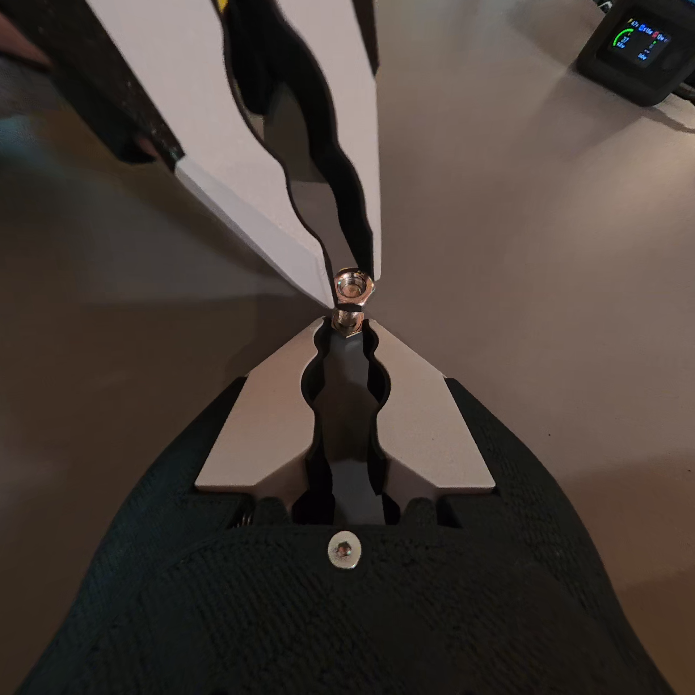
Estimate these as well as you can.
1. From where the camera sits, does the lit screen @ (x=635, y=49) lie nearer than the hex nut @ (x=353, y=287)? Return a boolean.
false
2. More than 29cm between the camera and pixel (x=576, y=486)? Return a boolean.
false
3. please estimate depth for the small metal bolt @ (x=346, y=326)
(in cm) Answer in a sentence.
The z-distance from the camera to the small metal bolt @ (x=346, y=326) is 14.1cm.
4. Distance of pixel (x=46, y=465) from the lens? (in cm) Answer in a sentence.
The range from the camera to pixel (x=46, y=465) is 12.4cm.
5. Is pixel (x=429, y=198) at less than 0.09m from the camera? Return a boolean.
false
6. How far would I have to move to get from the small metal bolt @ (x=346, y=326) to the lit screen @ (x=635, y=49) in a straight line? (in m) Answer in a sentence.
The straight-line distance between the small metal bolt @ (x=346, y=326) and the lit screen @ (x=635, y=49) is 0.310m.
